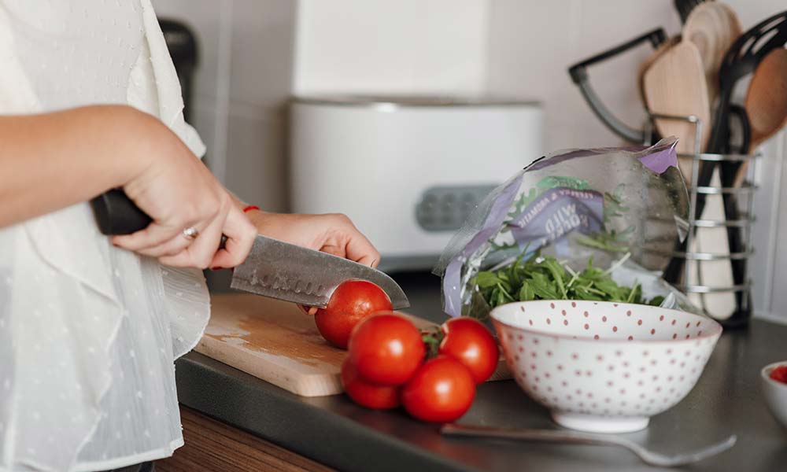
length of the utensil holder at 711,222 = 0.20 m
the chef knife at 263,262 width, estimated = 0.04 m
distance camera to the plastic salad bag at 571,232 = 1.40 m
